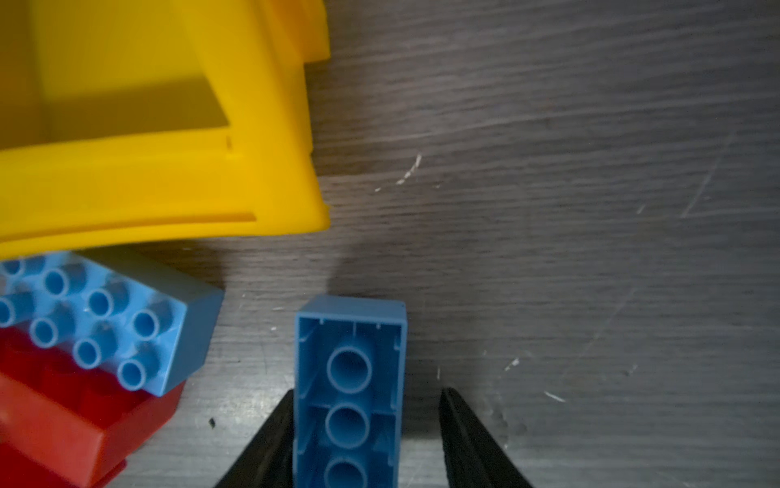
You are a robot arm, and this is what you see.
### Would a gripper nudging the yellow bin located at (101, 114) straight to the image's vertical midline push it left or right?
Right.

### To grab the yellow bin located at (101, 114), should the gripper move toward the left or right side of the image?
Left.

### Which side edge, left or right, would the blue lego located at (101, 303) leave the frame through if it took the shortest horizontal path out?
Left.

